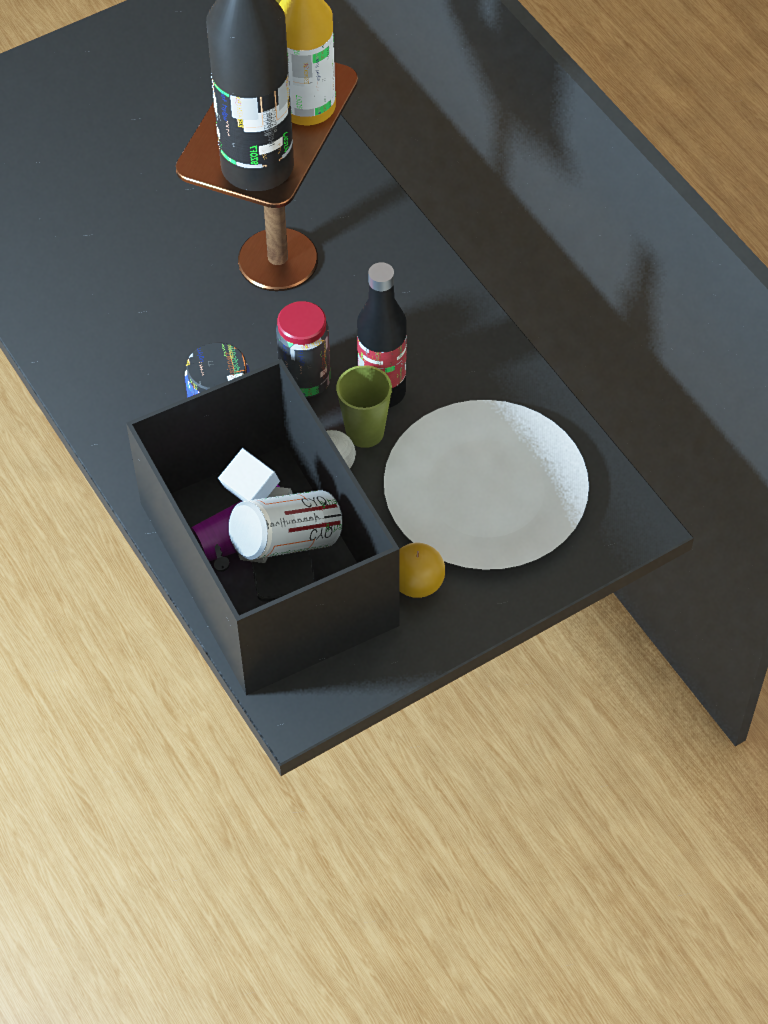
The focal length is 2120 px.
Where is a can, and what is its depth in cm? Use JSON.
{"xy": [285, 524], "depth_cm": 237.3}
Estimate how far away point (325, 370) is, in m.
2.647
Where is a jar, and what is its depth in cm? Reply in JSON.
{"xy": [305, 346], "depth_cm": 258.8}
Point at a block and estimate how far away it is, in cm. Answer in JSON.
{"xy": [248, 477], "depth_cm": 243.1}
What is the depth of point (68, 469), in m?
3.493
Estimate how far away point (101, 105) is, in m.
2.958
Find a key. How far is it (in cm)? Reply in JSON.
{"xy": [221, 560], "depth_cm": 248.0}
